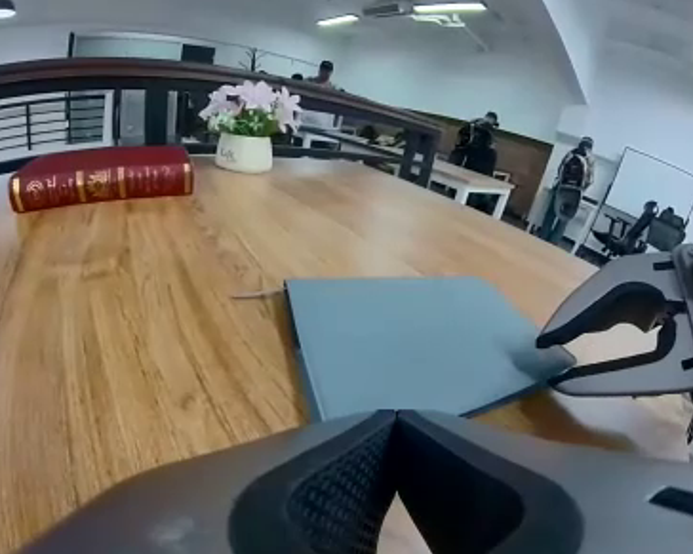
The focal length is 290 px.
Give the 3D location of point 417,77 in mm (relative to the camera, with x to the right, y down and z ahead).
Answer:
(1239, -3760, 4607)

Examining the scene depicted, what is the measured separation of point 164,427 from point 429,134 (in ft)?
5.170

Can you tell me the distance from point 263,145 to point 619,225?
4.457 metres

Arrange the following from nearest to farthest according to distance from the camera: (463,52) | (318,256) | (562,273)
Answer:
(318,256), (562,273), (463,52)

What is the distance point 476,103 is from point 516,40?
125.0cm

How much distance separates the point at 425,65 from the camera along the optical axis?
4.441m

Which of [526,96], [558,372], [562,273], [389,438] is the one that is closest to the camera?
[389,438]

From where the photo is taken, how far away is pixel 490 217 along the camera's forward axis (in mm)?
661

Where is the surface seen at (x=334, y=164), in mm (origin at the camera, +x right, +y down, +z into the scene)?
(-44, -351, 868)

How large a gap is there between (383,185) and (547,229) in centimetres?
363.7

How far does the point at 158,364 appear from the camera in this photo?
164 millimetres

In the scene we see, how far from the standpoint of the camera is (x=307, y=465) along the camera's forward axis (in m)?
0.069

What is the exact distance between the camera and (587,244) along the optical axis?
10.431 feet

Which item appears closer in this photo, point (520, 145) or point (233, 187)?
point (233, 187)

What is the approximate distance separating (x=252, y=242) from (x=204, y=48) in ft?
20.004

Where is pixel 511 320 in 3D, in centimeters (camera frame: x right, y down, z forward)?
(15.0, 4.1, 23.6)

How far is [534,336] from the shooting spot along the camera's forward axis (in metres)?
0.220

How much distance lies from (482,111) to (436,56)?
57.46 inches

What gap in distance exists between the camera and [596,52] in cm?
227.3

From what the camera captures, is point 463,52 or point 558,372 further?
point 463,52

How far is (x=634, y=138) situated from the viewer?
8.116 ft

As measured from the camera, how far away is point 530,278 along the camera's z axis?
372mm

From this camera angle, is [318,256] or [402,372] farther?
[318,256]
